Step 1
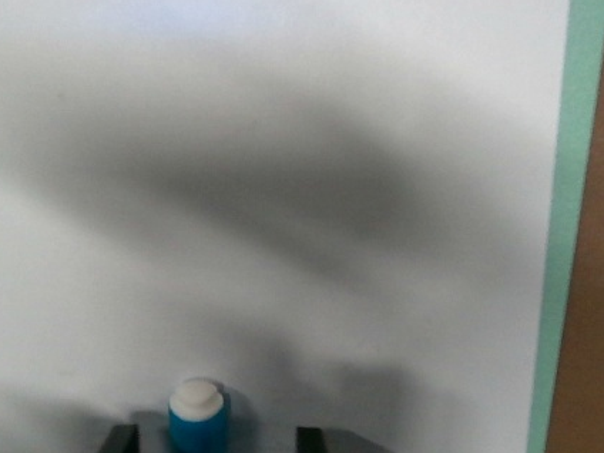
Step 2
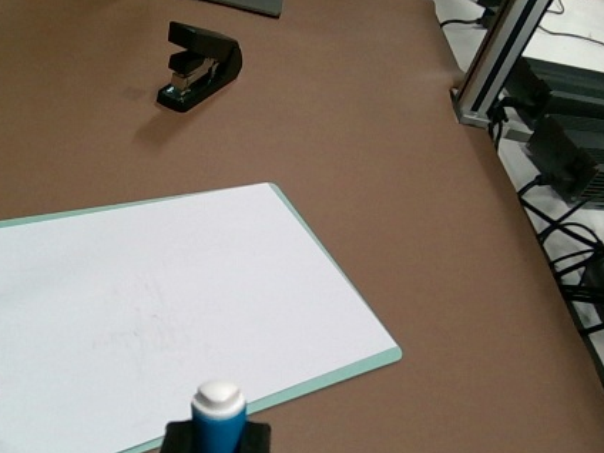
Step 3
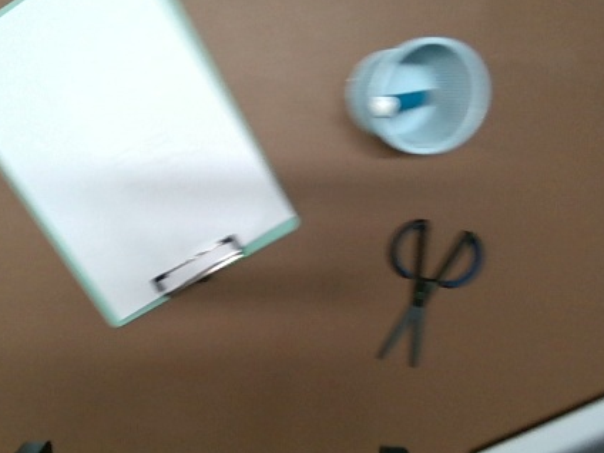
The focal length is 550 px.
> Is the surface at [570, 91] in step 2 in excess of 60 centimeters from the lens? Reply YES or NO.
YES
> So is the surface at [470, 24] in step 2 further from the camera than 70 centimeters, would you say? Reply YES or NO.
YES
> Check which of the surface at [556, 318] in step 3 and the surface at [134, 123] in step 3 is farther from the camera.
the surface at [556, 318] in step 3
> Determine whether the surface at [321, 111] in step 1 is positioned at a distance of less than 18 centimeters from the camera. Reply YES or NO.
YES
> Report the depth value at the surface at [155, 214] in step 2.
47.4 centimeters
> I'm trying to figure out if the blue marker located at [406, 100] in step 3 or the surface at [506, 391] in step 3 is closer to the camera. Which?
the blue marker located at [406, 100] in step 3
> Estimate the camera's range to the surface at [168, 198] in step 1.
14.6 centimeters
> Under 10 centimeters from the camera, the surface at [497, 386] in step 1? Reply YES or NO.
NO
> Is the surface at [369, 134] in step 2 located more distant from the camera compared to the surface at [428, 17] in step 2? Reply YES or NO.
NO
